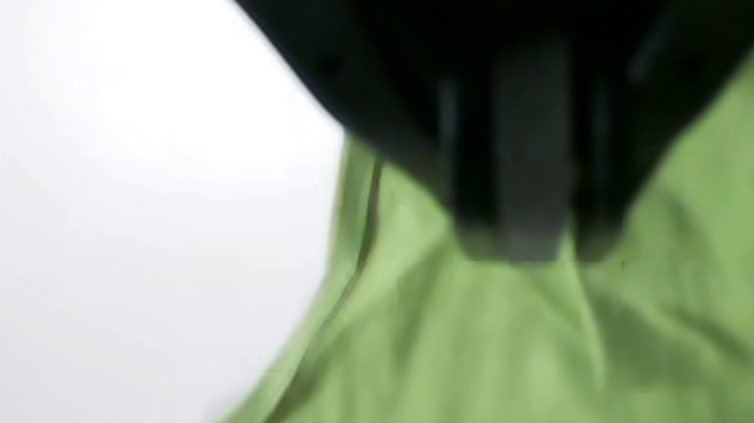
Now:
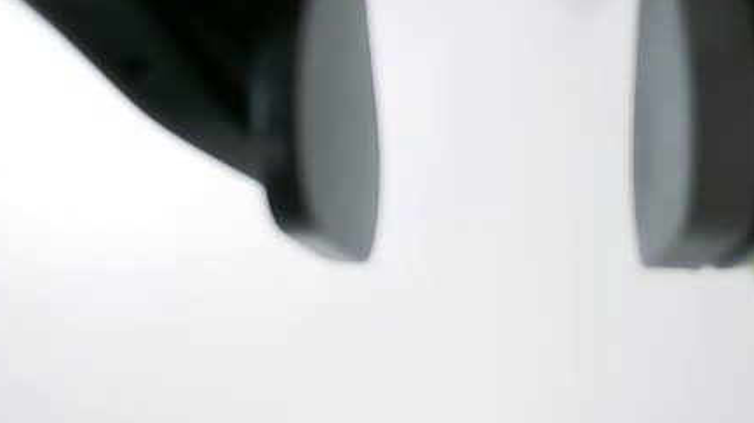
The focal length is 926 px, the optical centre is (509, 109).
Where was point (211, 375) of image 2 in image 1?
out of view
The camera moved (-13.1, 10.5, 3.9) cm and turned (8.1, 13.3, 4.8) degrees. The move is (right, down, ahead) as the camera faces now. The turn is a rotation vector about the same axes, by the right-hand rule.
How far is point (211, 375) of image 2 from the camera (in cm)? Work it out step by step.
Same point in image 1: out of view, so can't triangulate
Depth by eye ≈ 18.7 cm
